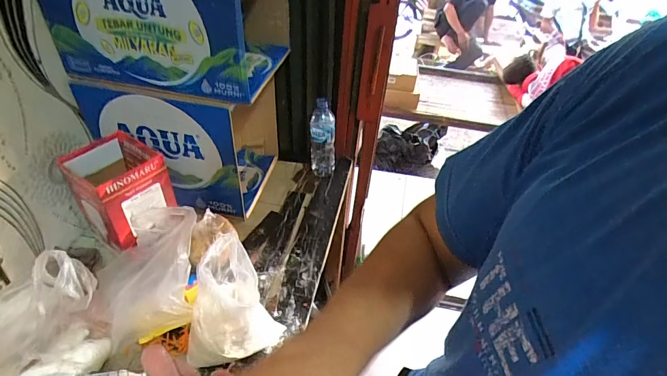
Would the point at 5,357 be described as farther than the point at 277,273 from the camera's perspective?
No

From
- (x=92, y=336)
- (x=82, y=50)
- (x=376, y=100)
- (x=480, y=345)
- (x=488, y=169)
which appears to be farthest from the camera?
(x=376, y=100)

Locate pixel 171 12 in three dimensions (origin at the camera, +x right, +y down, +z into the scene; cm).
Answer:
(-27.4, -29.7, 64.9)

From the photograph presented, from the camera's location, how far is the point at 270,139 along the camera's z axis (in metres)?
1.09

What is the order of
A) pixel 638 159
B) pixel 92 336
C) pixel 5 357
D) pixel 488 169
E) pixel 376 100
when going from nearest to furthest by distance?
pixel 638 159, pixel 488 169, pixel 5 357, pixel 92 336, pixel 376 100

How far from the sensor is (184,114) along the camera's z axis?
2.486ft

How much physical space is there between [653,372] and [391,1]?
2.835ft

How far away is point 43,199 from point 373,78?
2.603 feet

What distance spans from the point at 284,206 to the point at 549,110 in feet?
2.52

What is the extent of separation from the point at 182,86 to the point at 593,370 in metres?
0.75

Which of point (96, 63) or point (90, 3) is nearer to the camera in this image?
point (90, 3)

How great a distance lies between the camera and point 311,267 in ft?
2.76

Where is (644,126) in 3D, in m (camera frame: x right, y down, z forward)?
(0.163, -0.032, 0.201)

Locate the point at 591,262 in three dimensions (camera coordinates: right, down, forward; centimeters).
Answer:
(12.4, 3.6, 18.5)

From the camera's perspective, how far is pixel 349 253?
1.51 metres

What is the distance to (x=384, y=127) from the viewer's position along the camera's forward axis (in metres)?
2.51

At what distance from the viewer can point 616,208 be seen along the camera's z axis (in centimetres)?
18.5

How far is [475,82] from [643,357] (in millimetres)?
2509

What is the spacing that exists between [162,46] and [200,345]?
528mm

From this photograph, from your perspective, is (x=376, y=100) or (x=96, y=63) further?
(x=376, y=100)

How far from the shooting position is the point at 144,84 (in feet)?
2.47

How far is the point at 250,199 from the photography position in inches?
38.24

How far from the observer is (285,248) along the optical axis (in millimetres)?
883
